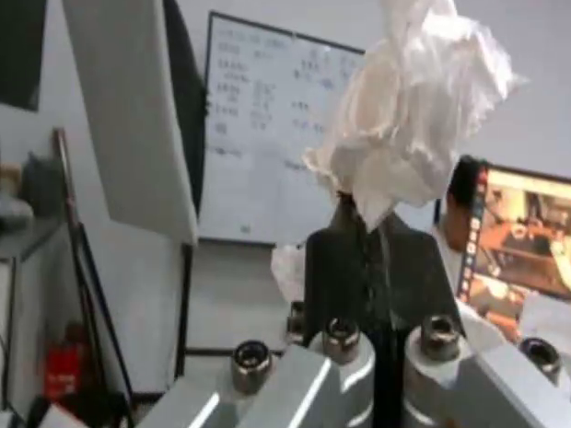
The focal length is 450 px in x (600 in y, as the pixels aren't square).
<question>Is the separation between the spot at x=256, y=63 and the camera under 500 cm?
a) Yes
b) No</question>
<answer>a</answer>
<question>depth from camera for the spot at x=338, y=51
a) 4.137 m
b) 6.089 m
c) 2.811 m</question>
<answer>c</answer>
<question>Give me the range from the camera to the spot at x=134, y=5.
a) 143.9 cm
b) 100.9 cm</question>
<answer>a</answer>
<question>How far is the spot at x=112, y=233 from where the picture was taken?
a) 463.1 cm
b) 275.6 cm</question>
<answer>b</answer>
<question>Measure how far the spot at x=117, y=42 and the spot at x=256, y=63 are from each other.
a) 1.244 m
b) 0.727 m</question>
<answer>a</answer>
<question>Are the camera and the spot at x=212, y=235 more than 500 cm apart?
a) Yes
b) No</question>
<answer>b</answer>
